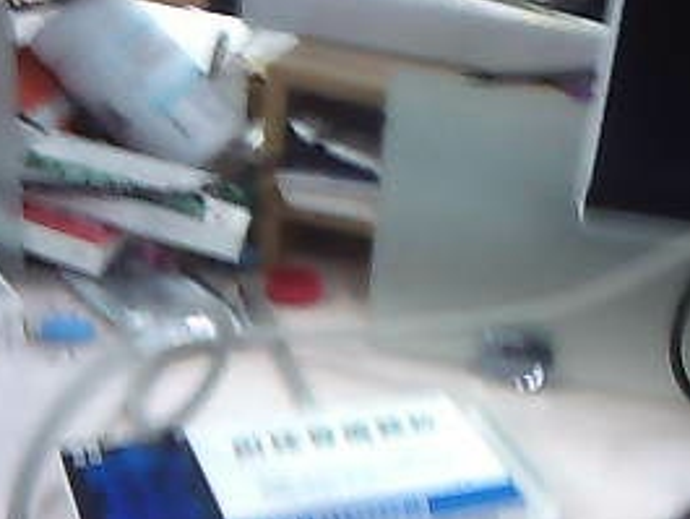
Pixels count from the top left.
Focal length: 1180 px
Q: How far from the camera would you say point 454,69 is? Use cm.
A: 75.9 cm
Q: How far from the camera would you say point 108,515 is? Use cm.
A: 49.9 cm
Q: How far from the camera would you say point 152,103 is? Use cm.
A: 77.4 cm
